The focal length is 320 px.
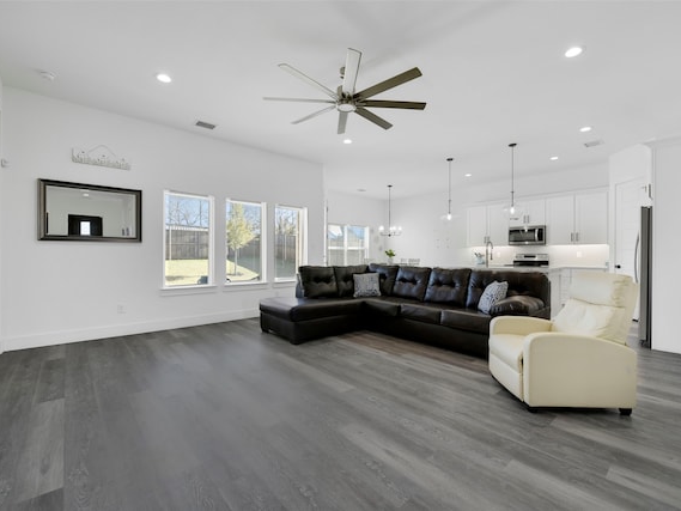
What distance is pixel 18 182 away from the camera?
3.79 meters

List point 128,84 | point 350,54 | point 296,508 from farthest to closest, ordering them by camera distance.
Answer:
point 128,84 → point 350,54 → point 296,508

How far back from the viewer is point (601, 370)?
91.2 inches

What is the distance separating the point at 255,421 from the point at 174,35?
10.7ft

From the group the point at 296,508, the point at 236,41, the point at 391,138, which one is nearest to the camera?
the point at 296,508

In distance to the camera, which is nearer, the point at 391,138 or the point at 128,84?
the point at 128,84

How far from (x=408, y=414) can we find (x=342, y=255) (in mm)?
7793

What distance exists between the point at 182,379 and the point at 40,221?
2.88 meters

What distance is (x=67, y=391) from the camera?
2.65 m

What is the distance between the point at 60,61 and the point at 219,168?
2.38 m

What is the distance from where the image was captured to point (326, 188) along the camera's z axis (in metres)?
9.13

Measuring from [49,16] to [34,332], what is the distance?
3.41m

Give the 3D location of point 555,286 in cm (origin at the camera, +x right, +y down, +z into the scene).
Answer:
(398, 57, 596)

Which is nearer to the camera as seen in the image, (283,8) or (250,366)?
(283,8)

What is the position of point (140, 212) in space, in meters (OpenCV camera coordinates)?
(-2.88, -0.62, 4.60)

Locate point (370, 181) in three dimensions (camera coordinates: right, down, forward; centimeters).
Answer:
(78, -193, 833)

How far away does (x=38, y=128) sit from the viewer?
3897 millimetres

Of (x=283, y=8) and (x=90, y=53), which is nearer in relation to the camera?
(x=283, y=8)

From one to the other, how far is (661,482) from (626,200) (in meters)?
5.66

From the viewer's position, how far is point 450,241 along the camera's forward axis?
924 centimetres

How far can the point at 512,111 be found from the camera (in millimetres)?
4290

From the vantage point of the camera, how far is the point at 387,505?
147cm

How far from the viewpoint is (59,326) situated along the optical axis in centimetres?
400
